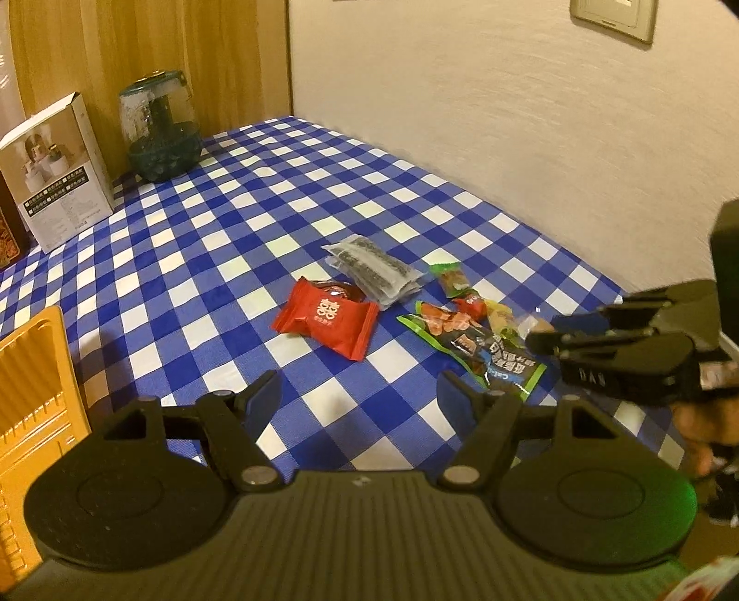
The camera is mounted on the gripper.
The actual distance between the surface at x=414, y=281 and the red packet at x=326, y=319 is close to 3.3 inches.
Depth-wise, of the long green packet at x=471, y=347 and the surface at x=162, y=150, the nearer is the long green packet at x=471, y=347.
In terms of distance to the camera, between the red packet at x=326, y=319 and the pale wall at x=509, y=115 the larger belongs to the pale wall.
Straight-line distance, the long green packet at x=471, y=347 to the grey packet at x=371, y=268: 4.1 inches.
